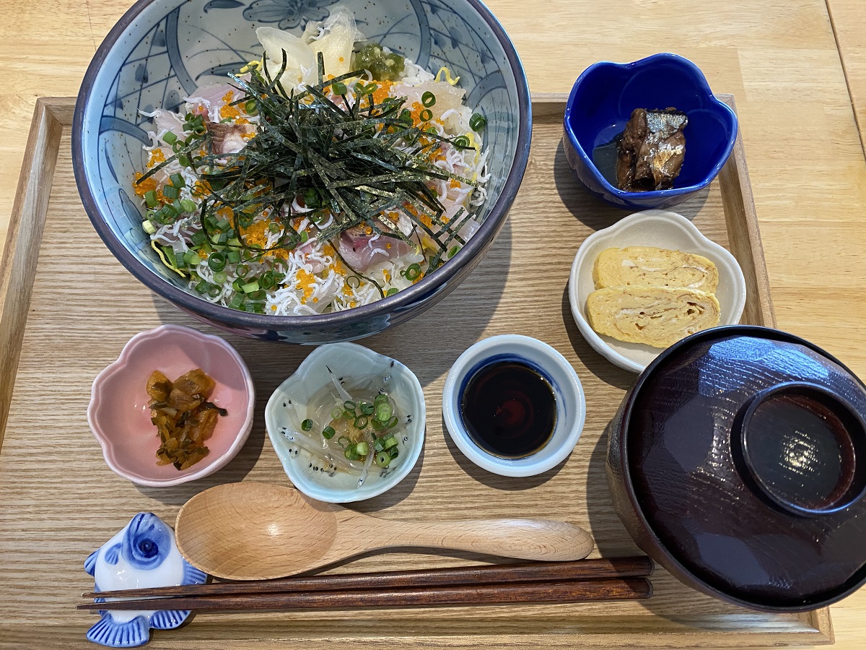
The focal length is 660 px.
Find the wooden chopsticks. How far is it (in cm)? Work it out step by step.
Location: (403, 586)
Edges: (82, 604), (649, 573)
Size in the image = √((649 − 82)² + (604 − 573)²) = 568 px
Real size ≈ 21.7 cm
Depth = focal length × real size / size in the image = 660 × 21.7 / 568 = 25.2 cm
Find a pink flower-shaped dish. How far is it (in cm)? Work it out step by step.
Location: (134, 412)
Edges: (99, 443), (242, 360)
Size in the image = √((242 − 99)² + (443 − 360)²) = 165 px
Real size ≈ 6.8 cm
Depth = focal length × real size / size in the image = 660 × 6.8 / 165 = 27.2 cm
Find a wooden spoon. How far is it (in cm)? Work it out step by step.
Location: (338, 534)
Edges: (175, 528), (590, 542)
Size in the image = √((590 − 175)² + (542 − 528)²) = 415 px
Real size ≈ 16.2 cm
Depth = focal length × real size / size in the image = 660 × 16.2 / 415 = 25.8 cm
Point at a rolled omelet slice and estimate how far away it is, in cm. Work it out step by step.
Location: (650, 313)
Edges: (586, 313), (719, 313)
Size in the image = 719 − 586 = 133 px
Real size ≈ 5.6 cm
Depth = focal length × real size / size in the image = 660 × 5.6 / 133 = 27.8 cm
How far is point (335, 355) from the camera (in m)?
0.269
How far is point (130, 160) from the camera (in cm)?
26.7
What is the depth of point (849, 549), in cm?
20.0
